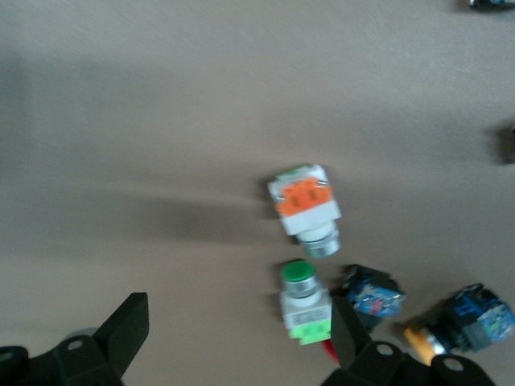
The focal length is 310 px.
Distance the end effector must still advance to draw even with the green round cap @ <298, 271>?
Close to 7.5 centimetres.
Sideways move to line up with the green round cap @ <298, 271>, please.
3.9 centimetres right.
